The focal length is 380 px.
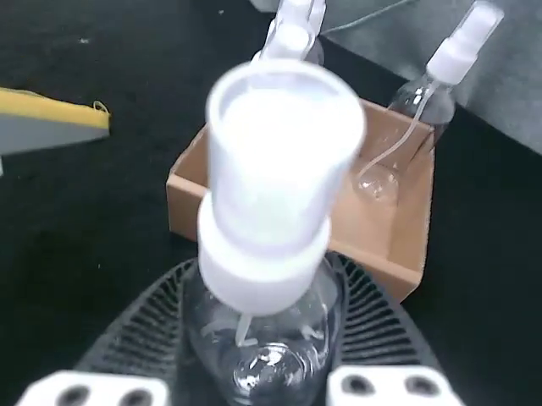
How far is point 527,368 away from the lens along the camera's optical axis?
23.8 centimetres

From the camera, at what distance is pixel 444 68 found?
240 millimetres

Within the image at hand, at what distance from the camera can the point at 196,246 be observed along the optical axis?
25.4 cm

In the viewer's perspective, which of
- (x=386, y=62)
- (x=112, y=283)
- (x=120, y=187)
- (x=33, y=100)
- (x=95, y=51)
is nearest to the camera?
(x=33, y=100)

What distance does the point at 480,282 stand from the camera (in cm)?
27.3

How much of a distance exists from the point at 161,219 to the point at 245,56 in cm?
21.5

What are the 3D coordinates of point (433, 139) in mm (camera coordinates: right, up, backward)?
(119, 42, -276)

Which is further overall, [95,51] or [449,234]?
[95,51]

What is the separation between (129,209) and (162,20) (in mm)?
247

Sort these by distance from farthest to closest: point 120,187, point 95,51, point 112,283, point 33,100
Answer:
point 95,51
point 120,187
point 112,283
point 33,100

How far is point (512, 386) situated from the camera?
0.754 ft

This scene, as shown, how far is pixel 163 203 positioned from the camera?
0.270m

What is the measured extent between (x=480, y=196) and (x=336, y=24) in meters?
0.260

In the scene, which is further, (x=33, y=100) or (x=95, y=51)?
(x=95, y=51)

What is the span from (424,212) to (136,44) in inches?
12.16

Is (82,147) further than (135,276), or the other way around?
(82,147)

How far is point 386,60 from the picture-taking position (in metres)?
0.437

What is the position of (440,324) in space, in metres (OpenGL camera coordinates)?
(0.112, -0.081, -0.248)

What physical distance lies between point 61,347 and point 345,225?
0.193m

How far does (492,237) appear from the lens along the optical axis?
0.985 ft

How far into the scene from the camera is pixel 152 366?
0.273 ft

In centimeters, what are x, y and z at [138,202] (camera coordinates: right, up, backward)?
(-8.9, -0.3, -26.8)

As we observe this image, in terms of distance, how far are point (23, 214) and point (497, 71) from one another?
0.446 metres
